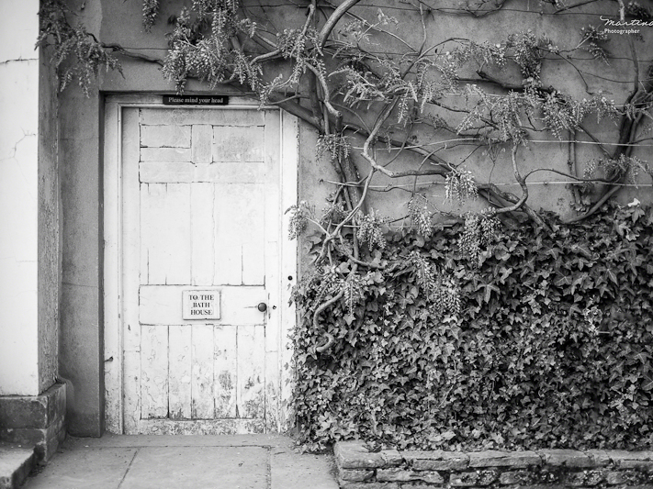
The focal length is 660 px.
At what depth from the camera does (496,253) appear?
192 inches

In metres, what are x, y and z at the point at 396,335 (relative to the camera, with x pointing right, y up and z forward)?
(0.51, -0.67, 4.86)

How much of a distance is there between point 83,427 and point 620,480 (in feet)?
12.9

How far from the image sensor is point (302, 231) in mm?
5068

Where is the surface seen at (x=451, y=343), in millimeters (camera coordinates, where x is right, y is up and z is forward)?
(893, -709, 4744)

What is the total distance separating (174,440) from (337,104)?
9.48 ft

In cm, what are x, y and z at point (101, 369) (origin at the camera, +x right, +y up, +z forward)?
(-174, -97, 515)

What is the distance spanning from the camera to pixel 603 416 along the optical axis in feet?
15.9

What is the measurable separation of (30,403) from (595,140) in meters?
4.62

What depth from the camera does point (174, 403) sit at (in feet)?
17.3

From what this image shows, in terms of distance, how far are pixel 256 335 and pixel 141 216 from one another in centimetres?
130

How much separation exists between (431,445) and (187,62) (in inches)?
127

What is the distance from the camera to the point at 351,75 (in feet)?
15.7

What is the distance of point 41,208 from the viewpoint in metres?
4.71

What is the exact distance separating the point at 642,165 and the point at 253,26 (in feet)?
10.1

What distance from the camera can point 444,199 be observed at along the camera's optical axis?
17.0 feet

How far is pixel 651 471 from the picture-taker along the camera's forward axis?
461cm

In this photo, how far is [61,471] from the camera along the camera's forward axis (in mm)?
4519
